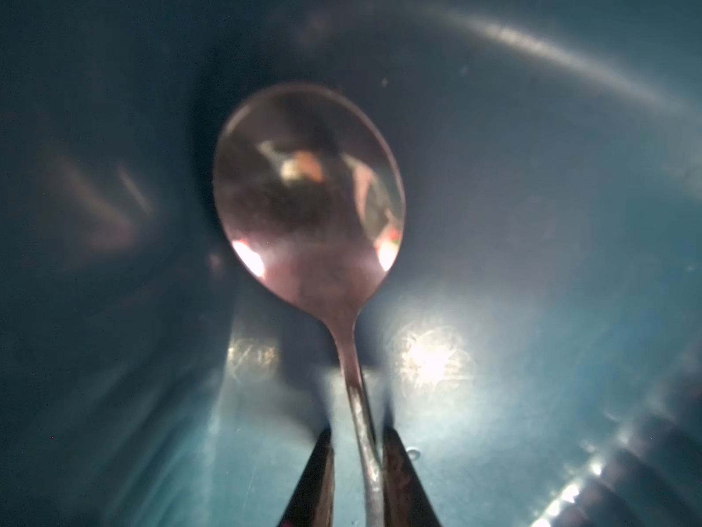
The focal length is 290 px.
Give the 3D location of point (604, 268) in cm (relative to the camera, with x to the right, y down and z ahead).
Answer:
(6.3, 0.1, 7.1)

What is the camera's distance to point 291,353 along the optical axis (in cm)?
7.6

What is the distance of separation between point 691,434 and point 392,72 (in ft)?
0.404

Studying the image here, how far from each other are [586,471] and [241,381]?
0.404 ft

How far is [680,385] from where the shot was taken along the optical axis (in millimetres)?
83

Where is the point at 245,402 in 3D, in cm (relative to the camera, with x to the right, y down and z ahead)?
(-3.0, 3.7, 8.3)

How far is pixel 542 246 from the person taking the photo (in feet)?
0.223

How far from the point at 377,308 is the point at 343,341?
11mm

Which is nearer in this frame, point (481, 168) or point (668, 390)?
point (481, 168)

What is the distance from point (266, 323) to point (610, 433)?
11.7 cm

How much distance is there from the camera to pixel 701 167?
0.061 m

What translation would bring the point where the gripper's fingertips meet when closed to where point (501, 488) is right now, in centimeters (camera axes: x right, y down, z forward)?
(5.4, 2.3, 1.2)

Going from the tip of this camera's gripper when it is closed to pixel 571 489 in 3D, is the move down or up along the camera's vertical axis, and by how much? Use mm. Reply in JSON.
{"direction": "down", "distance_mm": 24}

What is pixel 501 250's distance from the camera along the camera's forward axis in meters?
0.068

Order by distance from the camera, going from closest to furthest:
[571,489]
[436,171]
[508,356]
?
[436,171] < [508,356] < [571,489]

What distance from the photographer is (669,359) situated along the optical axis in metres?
0.082

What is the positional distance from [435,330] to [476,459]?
5.5cm

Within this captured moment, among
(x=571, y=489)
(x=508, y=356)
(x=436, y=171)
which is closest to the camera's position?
(x=436, y=171)

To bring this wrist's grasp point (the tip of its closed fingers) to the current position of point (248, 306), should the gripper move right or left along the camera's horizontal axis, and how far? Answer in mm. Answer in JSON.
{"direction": "left", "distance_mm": 26}

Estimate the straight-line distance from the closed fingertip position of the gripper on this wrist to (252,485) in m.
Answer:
0.039

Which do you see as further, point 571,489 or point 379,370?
point 571,489

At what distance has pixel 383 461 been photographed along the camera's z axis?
0.089m

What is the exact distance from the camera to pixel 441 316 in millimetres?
75

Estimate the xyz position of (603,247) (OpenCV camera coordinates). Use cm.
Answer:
(6.1, -0.4, 6.9)

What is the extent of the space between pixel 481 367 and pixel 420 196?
0.051 meters

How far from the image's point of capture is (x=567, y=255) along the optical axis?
6.9cm
